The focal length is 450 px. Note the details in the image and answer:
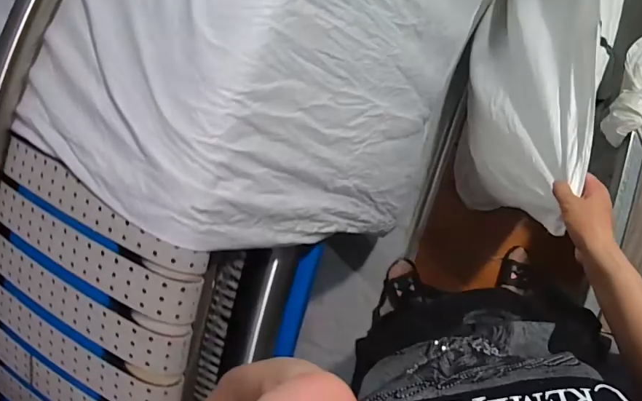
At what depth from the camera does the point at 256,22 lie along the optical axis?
47.3 centimetres

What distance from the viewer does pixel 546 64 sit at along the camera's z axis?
724 millimetres

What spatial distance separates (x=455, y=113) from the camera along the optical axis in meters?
1.309

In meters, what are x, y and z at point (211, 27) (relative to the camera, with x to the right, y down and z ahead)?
(-0.134, -0.187, 0.472)

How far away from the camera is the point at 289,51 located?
515mm

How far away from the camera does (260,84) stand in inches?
19.51

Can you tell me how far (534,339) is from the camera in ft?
1.255

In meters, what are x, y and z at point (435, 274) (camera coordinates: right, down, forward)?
(0.340, 0.226, 1.318)

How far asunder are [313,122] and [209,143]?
17.0 centimetres

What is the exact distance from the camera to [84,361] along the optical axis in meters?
0.492

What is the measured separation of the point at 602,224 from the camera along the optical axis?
1.379 ft

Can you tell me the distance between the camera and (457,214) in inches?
52.58

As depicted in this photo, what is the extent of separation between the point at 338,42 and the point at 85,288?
460mm

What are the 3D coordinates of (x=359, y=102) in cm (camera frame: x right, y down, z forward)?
(5.6, -14.9, 67.2)
